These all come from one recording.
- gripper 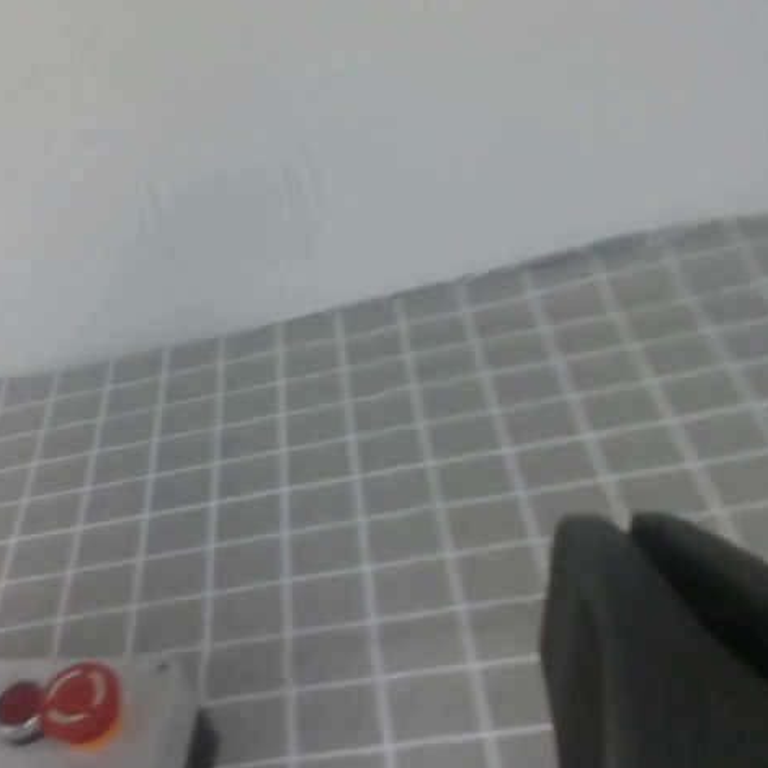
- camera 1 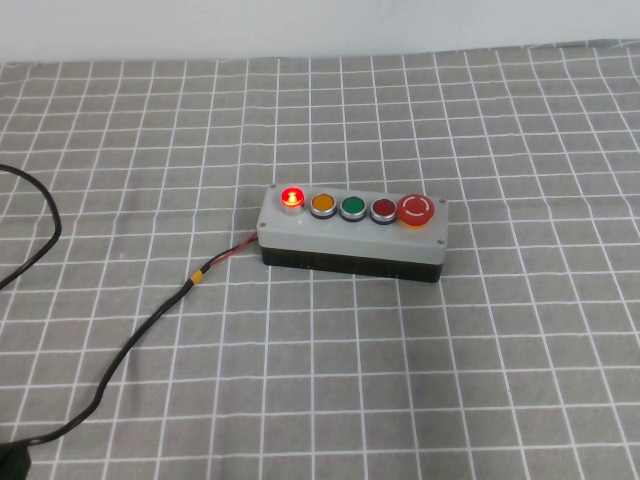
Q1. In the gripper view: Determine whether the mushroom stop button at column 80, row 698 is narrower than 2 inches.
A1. Yes

